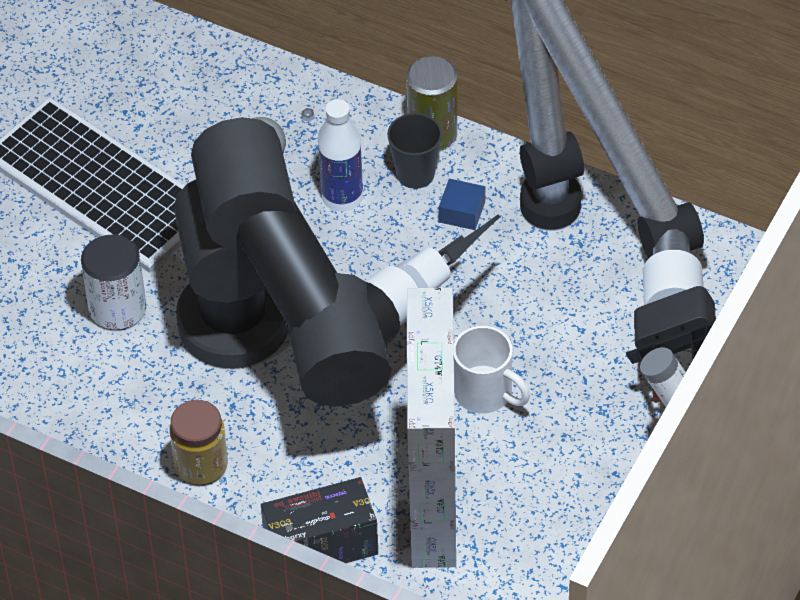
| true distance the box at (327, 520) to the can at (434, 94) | 64 cm. |
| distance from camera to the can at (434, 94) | 414 cm. |
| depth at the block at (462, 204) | 414 cm. |
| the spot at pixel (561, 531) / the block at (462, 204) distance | 50 cm. |
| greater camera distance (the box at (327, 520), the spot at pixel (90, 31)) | The spot at pixel (90, 31). |
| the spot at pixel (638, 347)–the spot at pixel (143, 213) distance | 69 cm. |
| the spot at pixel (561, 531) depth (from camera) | 387 cm. |
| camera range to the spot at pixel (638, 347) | 392 cm. |
